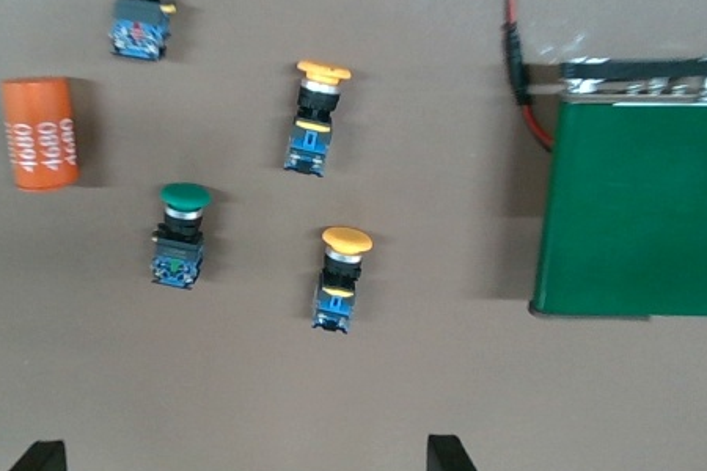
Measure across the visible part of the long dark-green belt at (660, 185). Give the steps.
Real size ~ 14.9 cm
Opposite edges: (658, 315), (662, 98)
Apparent size = sqrt((662 - 658)**2 + (315 - 98)**2) = 217 px
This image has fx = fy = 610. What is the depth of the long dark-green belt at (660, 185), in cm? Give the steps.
Distance from the camera = focal length * real size / apparent size = 610 * 14.9 / 217 = 41.9 cm
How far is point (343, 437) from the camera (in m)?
0.554
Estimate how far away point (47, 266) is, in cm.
51.0
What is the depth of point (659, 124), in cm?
38.1
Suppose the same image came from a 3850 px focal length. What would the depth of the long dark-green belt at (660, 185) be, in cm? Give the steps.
Distance from the camera = focal length * real size / apparent size = 3850 * 14.9 / 217 = 264.4 cm
